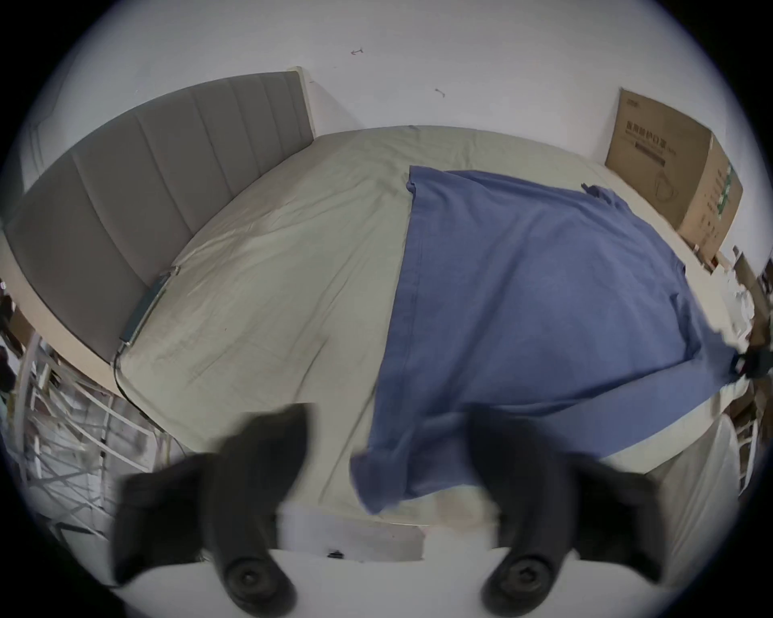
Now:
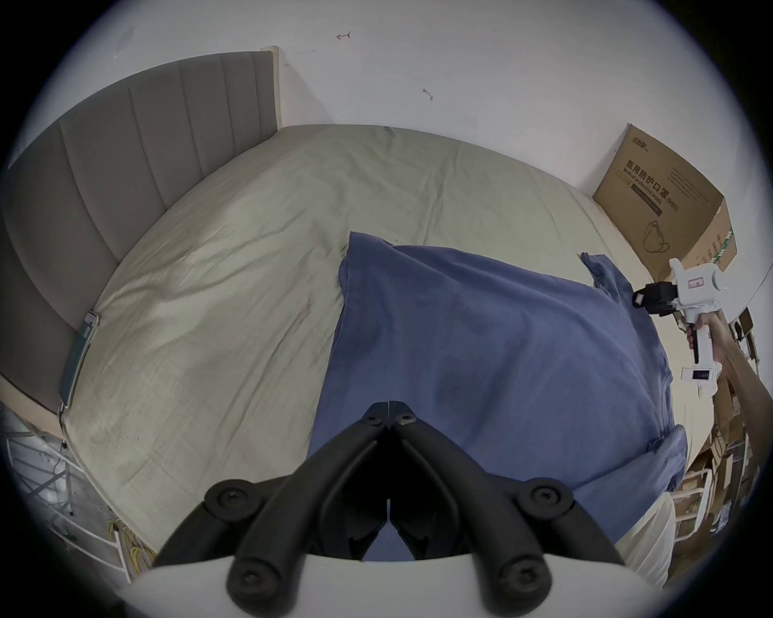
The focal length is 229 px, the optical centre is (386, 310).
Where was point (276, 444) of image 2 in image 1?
[378, 294]
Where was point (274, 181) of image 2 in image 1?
[333, 166]
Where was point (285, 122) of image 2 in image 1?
[319, 132]
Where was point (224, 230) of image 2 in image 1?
[302, 194]
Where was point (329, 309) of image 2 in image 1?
[406, 220]
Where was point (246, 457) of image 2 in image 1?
[351, 308]
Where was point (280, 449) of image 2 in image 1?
[382, 297]
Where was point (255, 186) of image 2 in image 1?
[317, 170]
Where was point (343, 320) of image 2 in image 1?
[418, 224]
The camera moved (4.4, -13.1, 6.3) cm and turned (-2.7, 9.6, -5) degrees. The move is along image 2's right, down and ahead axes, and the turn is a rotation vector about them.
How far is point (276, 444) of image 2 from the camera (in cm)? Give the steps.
Match in image 1: (378, 294)
Lens distortion: too large to triangulate
Depth ≈ 14.5 cm
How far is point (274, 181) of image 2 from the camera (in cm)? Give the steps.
Match in image 1: (333, 166)
Lens distortion: too large to triangulate
Depth ≈ 36.6 cm
